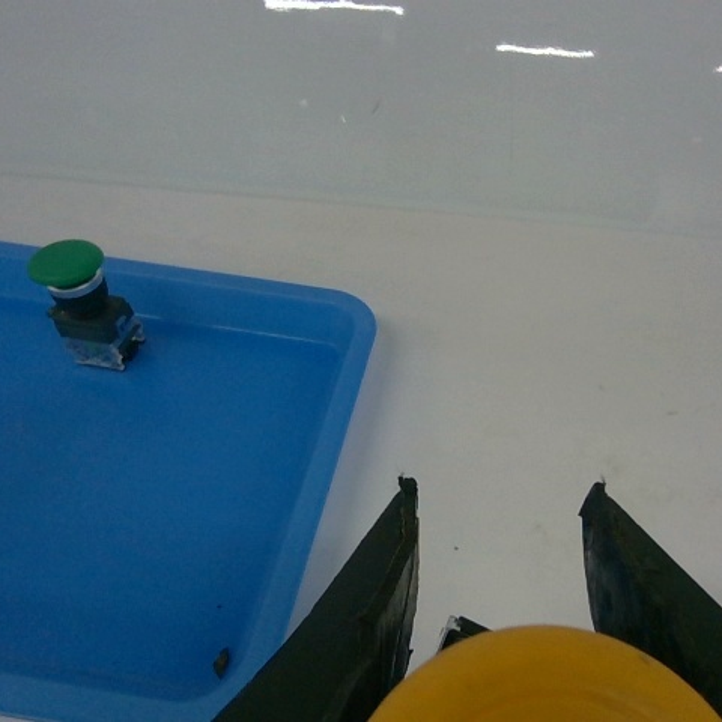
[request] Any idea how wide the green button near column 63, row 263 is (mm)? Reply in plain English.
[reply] The span of the green button near column 63, row 263 from edge to edge is 37 mm.
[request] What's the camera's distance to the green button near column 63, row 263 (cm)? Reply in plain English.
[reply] From the viewpoint of this photo, the green button near column 63, row 263 is 32.0 cm away.
